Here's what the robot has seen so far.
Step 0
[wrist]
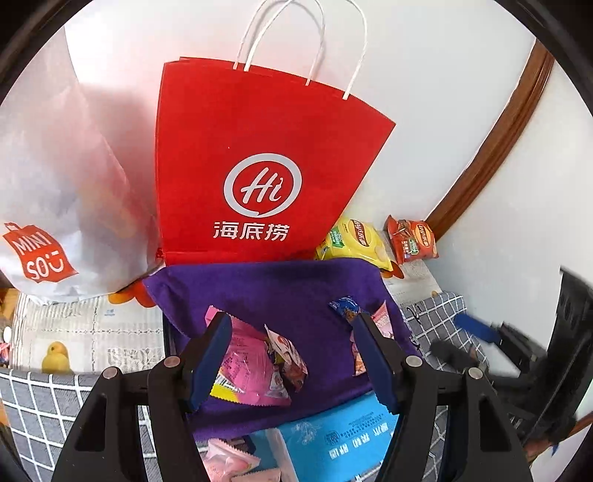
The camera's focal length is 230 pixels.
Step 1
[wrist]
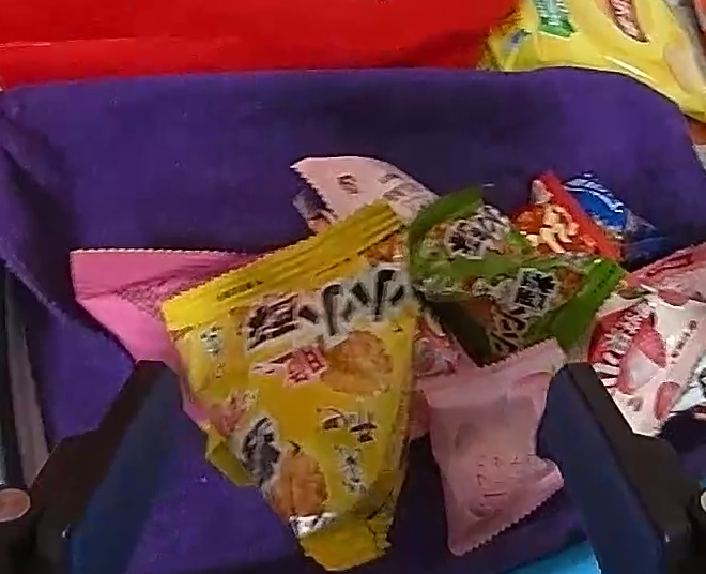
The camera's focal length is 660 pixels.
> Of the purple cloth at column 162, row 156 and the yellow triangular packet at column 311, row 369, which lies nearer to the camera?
the yellow triangular packet
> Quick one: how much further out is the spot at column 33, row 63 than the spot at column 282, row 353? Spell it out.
eight centimetres
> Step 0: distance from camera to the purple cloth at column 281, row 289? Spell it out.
thirty-four centimetres
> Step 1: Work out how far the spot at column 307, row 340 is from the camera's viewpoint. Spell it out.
fifteen centimetres
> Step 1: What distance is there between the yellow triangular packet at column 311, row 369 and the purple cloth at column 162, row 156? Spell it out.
fifteen centimetres
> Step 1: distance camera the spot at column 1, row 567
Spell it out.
seven centimetres
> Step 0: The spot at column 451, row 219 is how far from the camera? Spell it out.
fifty-six centimetres
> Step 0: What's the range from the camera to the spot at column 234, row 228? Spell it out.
twenty-seven centimetres
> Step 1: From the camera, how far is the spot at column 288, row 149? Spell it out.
twenty-eight centimetres
